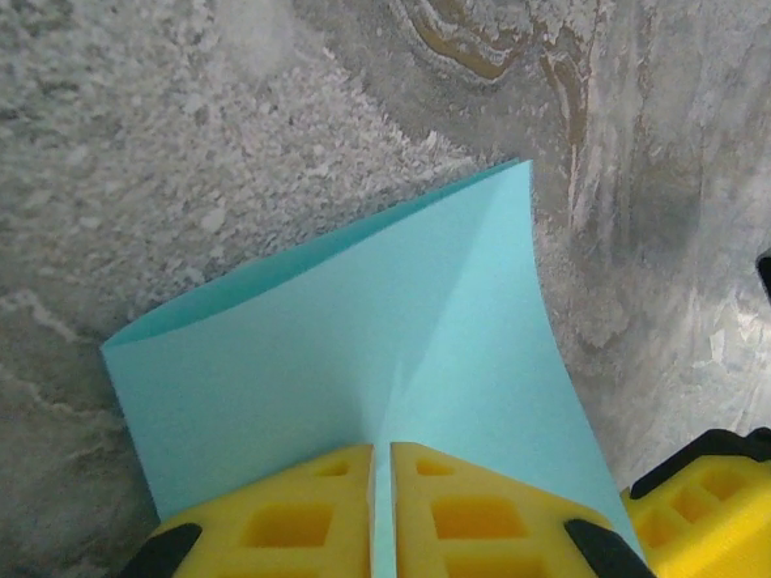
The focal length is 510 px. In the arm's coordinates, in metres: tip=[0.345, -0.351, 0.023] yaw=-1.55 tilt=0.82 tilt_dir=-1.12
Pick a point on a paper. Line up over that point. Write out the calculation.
Paper: pixel (366, 343)
Where the gripper would land: (361, 461)
Gap right in the picture ≈ -0.001 m
Gap up in the picture ≈ 0.023 m
Picture right, in the arm's axes = (cos(yaw), sin(yaw)) = (cos(-1.55), sin(-1.55)) = (0.021, -1.000)
Picture up, in the arm's axes = (-sin(yaw), cos(yaw)) = (1.000, 0.021)
Move = gap right * picture right + gap up * picture up = -0.001 * (0.021, -1.000) + 0.023 * (1.000, 0.021) = (0.023, 0.001) m
Target = tip + move = (0.345, -0.351) + (0.023, 0.001) = (0.368, -0.350) m
Distance to move = sqrt(0.023^2 + 0.001^2) = 0.023 m
Lined up before moving (within 0.02 m)? 0.023 >= 0.02, so no
